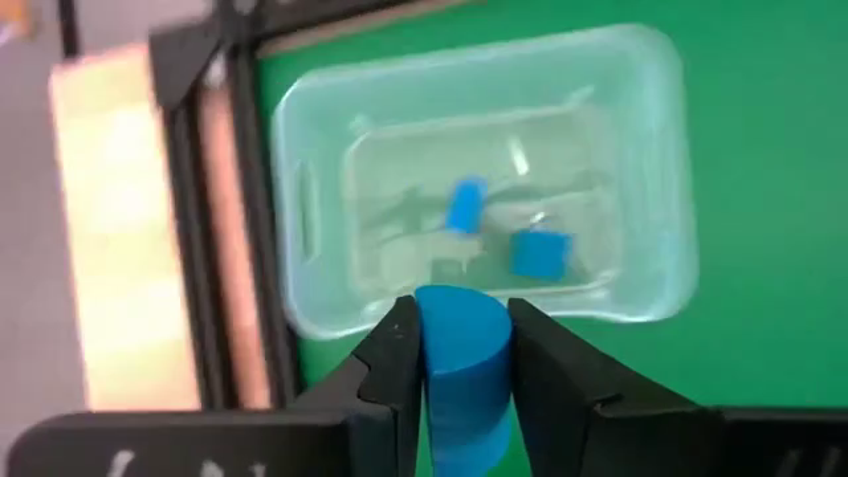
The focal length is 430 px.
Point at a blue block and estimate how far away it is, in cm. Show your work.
Position in the image: (539, 245)
Edge pixels: (512, 249), (567, 258)
Size in the image = sqrt((567 - 512)^2 + (258 - 249)^2) = 56 px
True size ≈ 3.6 cm
Depth = focal length * true size / size in the image = 430 * 3.6 / 56 = 27.6 cm
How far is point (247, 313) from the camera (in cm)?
32.3
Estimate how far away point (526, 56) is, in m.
0.219
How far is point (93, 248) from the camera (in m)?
0.360
